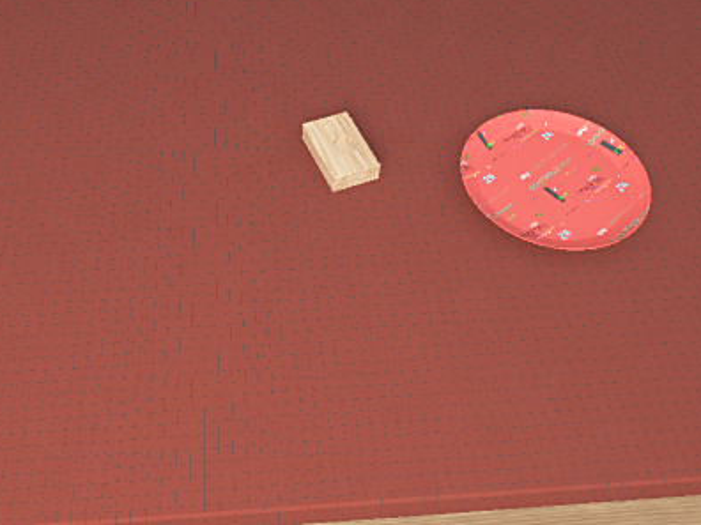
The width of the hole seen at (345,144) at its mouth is 1.9 centimeters.
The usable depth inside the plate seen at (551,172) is 0.8 centimeters.
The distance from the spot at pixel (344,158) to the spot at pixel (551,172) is 15.9 centimeters.
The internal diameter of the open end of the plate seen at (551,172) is 13.7 centimeters.
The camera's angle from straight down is 35 deg.
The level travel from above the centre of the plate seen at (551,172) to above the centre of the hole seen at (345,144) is 15.7 centimeters.
